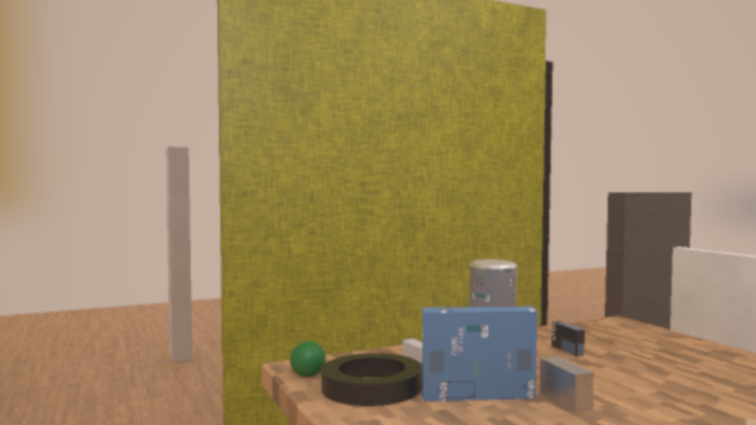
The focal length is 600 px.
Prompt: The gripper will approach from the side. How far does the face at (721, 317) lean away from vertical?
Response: 0°

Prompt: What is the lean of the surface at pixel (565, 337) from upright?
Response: 0°

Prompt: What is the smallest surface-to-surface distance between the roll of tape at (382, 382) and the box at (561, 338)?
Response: 23.6 centimetres

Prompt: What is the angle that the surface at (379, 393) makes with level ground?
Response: 90°

